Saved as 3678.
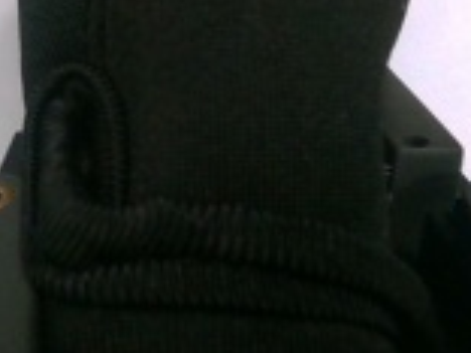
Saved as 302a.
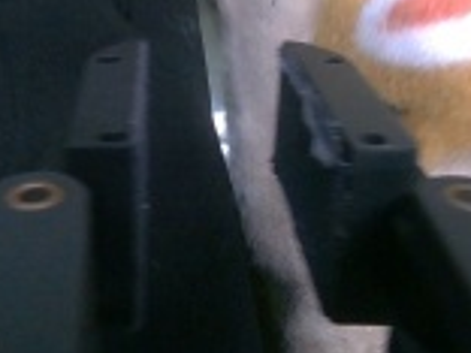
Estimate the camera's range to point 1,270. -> 6.3 cm
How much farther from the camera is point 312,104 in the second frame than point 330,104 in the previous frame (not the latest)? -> 2.1 cm
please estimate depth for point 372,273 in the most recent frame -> 8.6 cm
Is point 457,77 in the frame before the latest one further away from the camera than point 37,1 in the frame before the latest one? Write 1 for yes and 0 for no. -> 1
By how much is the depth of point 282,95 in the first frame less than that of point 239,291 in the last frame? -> 4.7 cm
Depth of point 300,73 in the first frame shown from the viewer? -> 6.9 cm
